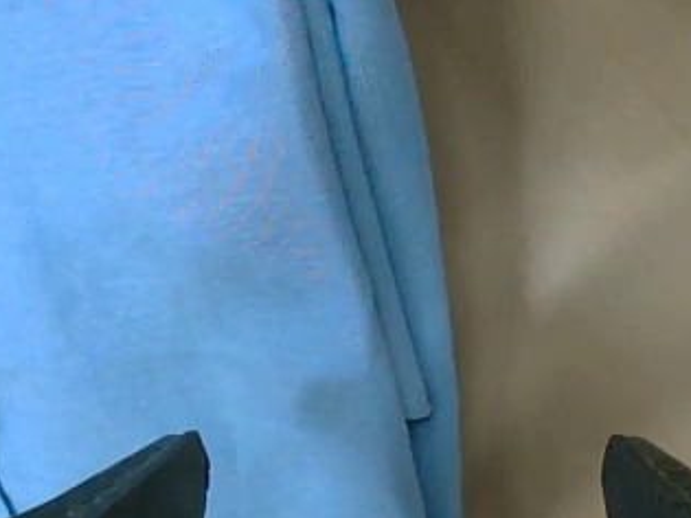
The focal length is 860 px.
- lens-to-shirt near (x=104, y=150) distance: 193 mm
- the surface at (x=233, y=358) rearward offset from the surface at (x=126, y=514): 75 mm
- line length the surface at (x=578, y=268) to the shirt near (x=104, y=150): 108 mm
- the surface at (x=578, y=268) depth (from camera): 198 mm
- depth reading for the surface at (x=604, y=400): 195 mm
